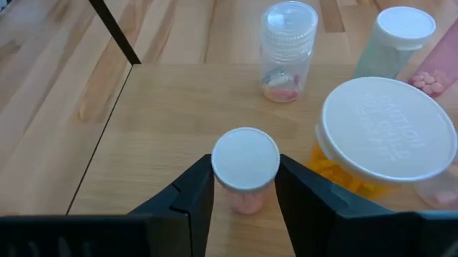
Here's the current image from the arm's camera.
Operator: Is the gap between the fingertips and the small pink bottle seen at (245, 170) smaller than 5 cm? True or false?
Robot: true
